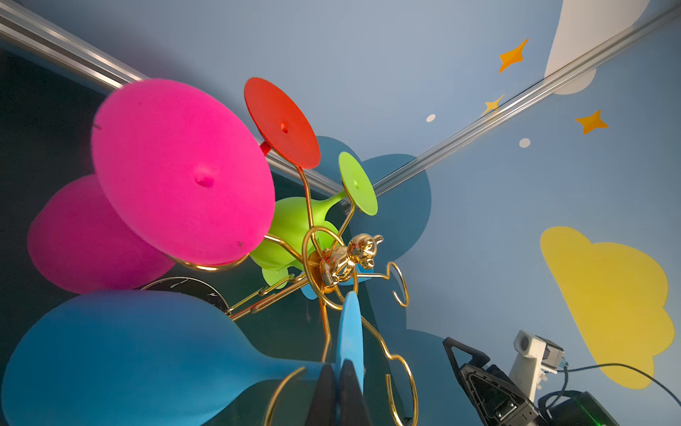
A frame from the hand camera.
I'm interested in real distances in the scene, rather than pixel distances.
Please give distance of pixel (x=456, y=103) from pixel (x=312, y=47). Estimated: 0.421 meters.
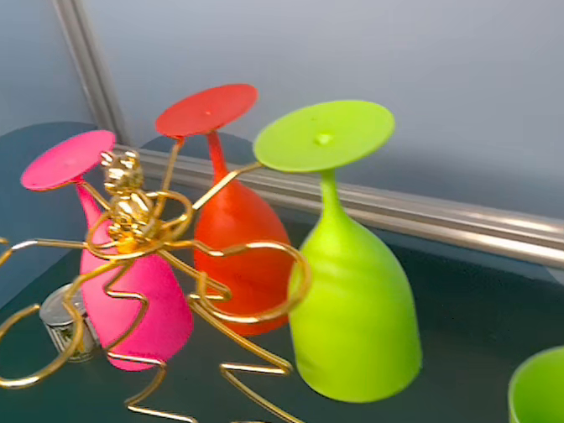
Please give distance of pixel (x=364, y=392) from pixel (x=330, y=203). Estimated: 0.121 meters.
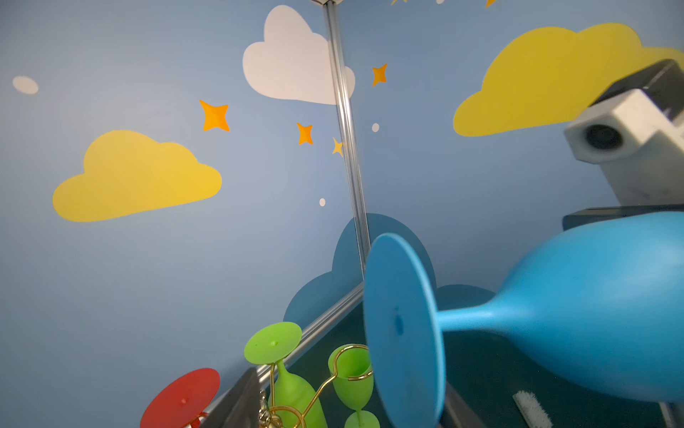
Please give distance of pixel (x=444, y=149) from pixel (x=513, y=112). Estimated: 0.159 meters.
